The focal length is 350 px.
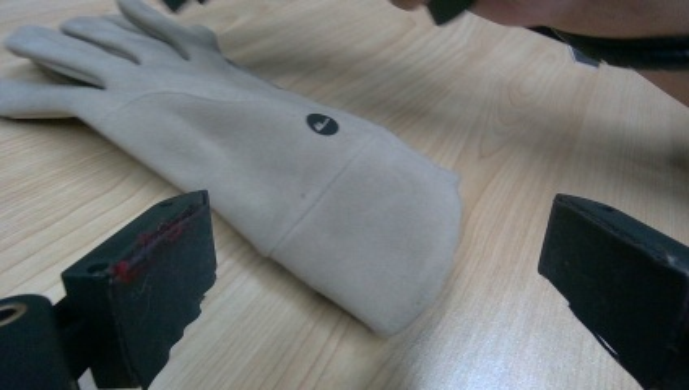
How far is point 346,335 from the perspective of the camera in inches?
5.12

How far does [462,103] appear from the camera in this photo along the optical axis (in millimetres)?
249

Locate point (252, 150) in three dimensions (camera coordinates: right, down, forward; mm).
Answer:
(-40, -19, 152)

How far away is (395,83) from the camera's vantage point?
0.254 metres

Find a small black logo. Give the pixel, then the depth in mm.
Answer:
(322, 124), 153 mm

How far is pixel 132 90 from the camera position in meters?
0.165

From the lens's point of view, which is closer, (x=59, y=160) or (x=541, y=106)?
(x=59, y=160)

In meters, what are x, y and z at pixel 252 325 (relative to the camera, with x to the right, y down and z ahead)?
(-0.033, 0.047, 0.127)

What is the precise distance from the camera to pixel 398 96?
0.243m

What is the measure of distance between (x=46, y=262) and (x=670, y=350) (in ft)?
0.598

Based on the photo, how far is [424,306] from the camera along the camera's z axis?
0.136m

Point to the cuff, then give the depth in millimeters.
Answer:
[366,236], 140 millimeters

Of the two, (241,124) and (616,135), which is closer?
(241,124)

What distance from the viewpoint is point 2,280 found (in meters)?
0.125

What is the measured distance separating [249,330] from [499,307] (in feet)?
0.331

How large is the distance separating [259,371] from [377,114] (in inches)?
6.39

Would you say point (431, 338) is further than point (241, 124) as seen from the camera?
No

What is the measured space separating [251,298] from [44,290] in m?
0.072

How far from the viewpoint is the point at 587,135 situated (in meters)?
0.246
